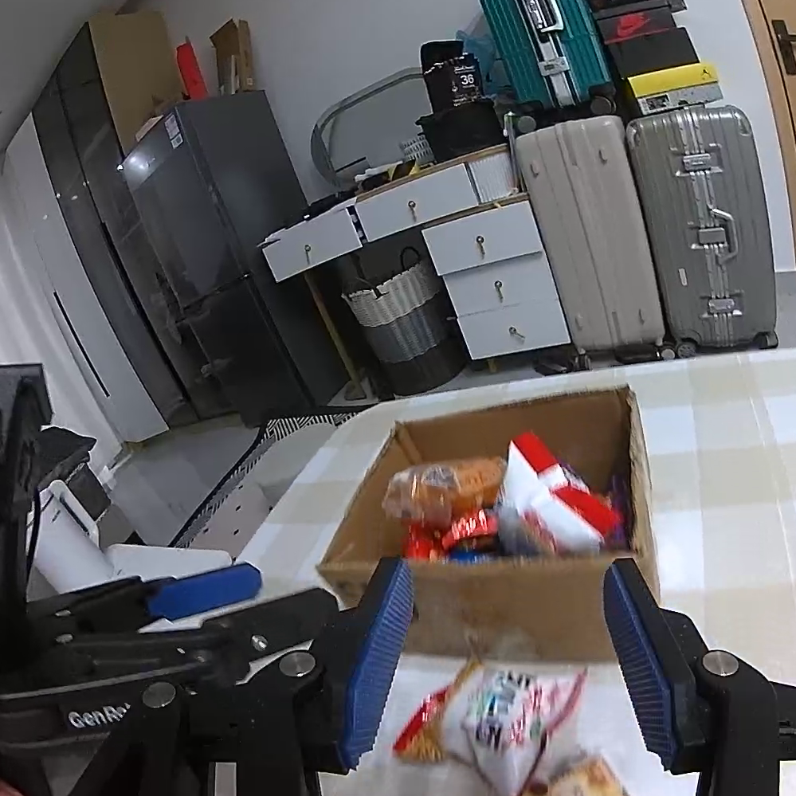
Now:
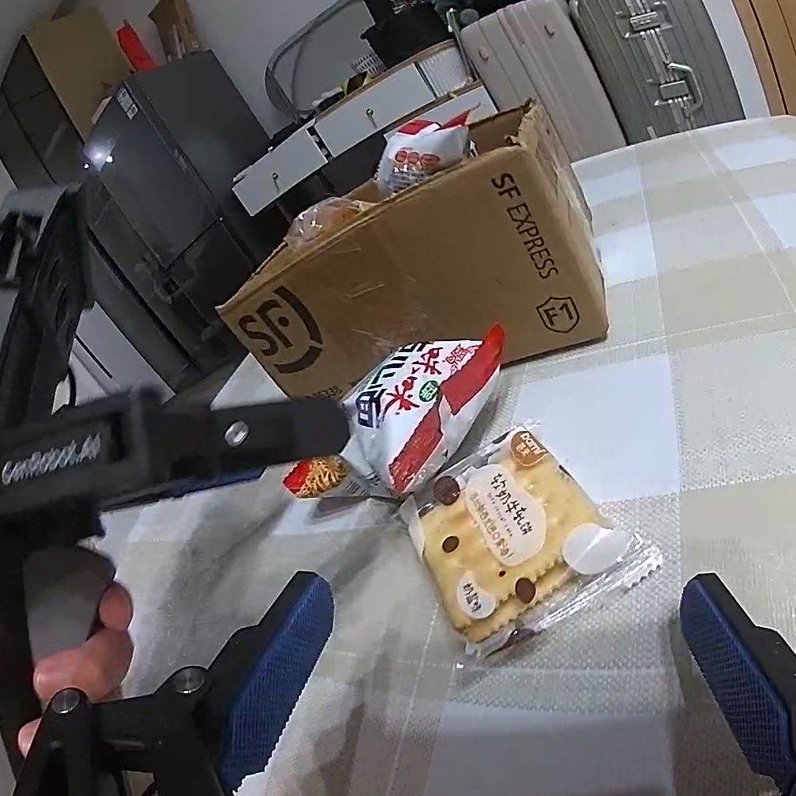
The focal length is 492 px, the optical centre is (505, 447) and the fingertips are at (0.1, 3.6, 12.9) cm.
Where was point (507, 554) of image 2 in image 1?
out of view
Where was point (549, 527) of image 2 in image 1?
out of view
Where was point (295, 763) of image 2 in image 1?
out of view
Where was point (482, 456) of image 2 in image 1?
[564, 766]
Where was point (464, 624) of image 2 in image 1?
out of view
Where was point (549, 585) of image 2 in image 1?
out of view
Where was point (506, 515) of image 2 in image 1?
out of view
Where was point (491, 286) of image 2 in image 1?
[578, 624]
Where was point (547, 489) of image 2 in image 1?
out of view
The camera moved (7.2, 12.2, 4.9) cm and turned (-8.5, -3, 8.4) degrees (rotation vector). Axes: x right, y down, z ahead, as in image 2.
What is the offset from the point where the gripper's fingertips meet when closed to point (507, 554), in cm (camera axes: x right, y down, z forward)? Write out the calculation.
Match in image 1: out of view, so can't triangulate
Depth by eye ≈ 14.9 cm
Right of the camera = (x − centre x) × depth / focal length = (507 − 505) × 14.9 / 492 = 0.1 cm
Down from the camera = (y − centre y) × depth / focal length = (554 − 447) × 14.9 / 492 = 3.2 cm
From the fingertips = (right, down, depth) − fingertips = (0.1, 3.2, 14.9) − (0.1, 3.6, 12.9) = (0.0, -0.4, 2.0) cm
Between the fingers? no
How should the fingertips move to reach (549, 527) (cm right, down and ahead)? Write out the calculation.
Match in image 1: out of view, so can't triangulate
Depth by eye ≈ 14.8 cm
Right of the camera = (x − centre x) × depth / focal length = (549 − 505) × 14.8 / 492 = 1.3 cm
Down from the camera = (y − centre y) × depth / focal length = (527 − 447) × 14.8 / 492 = 2.4 cm
From the fingertips = (right, down, depth) − fingertips = (1.3, 2.4, 14.8) − (0.1, 3.6, 12.9) = (1.2, -1.2, 1.9) cm
Between the fingers? no
